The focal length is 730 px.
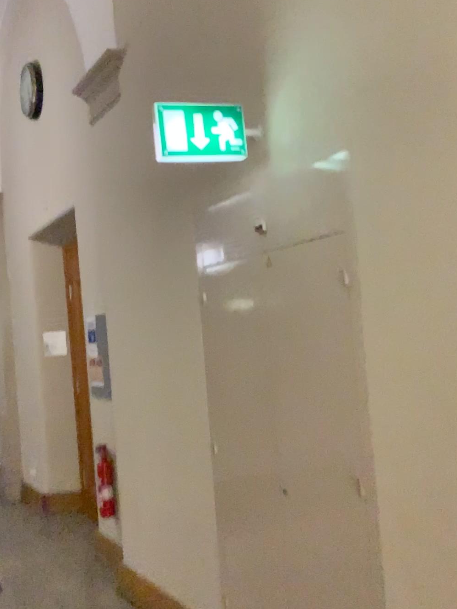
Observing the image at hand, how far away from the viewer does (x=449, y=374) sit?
6.80ft

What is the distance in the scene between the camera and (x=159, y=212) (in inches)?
151

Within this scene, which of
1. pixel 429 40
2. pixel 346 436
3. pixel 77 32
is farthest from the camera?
pixel 77 32

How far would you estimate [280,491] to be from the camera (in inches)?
113

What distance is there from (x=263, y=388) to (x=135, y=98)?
6.37 feet

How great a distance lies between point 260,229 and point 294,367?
0.58 m

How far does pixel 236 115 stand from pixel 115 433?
2413 millimetres

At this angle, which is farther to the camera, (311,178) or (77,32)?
(77,32)

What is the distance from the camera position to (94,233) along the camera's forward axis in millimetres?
4887

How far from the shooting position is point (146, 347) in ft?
13.2

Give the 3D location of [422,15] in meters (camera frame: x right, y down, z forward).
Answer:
(0.55, -0.81, 2.11)

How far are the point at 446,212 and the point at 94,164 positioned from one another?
3.14 meters

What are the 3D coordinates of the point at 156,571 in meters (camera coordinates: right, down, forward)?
(-0.41, 1.52, 4.09)

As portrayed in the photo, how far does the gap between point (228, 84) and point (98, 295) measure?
2.17m

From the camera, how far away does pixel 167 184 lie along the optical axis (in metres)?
3.76

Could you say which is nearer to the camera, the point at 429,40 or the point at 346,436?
the point at 429,40

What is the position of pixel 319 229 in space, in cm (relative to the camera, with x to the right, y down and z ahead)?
(32, -26, 260)

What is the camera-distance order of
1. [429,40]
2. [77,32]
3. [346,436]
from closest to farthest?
[429,40]
[346,436]
[77,32]

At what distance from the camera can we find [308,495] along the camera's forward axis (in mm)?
2711

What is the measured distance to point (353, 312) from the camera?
2448 millimetres

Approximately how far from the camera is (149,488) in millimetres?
4082

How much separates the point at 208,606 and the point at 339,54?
258 cm
